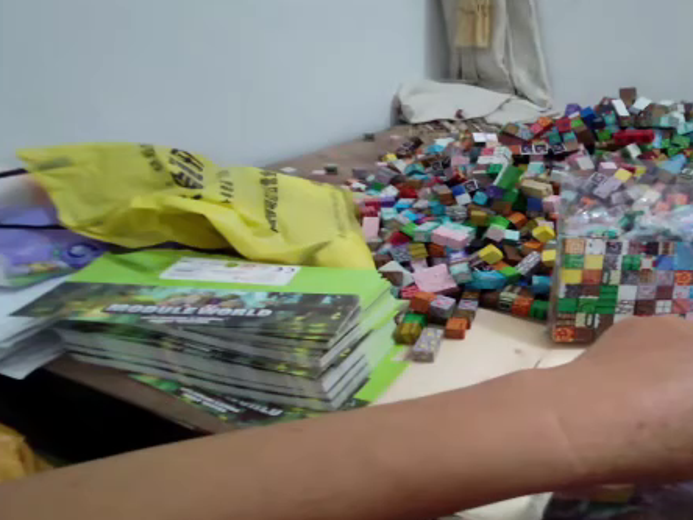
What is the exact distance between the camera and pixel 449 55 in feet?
4.233

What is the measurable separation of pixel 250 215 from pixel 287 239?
47 millimetres

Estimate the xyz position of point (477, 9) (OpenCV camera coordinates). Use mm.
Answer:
(289, -773, 1134)

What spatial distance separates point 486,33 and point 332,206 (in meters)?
0.888

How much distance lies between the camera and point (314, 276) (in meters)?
0.544

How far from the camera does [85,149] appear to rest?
2.180 ft

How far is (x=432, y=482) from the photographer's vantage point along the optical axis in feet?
0.446

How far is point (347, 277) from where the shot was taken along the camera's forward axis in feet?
1.768

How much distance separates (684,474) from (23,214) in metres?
0.692

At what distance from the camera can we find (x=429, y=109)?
1.244 m

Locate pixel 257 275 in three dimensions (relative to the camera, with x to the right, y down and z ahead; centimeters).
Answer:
(-7.8, 2.1, 56.1)

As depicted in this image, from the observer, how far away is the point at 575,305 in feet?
1.525

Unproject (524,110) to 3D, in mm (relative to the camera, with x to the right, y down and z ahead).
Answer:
(443, -524, 1239)

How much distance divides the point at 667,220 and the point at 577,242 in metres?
0.111

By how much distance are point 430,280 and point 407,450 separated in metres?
0.435

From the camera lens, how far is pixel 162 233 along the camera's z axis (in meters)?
0.614

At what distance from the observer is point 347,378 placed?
470mm

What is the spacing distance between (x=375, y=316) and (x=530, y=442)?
0.367m
